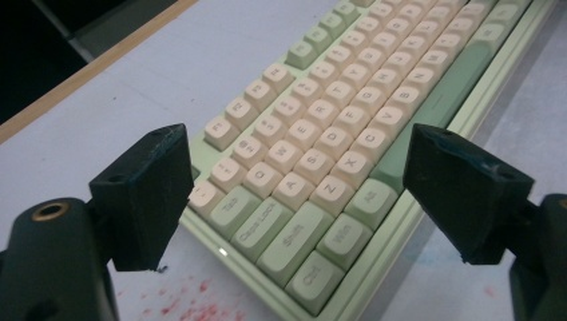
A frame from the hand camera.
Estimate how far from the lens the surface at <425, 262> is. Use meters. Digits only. 0.144
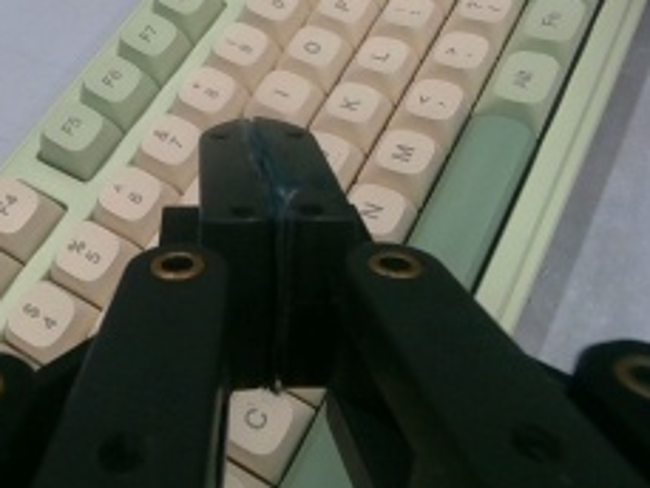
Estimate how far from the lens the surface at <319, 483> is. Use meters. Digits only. 0.127
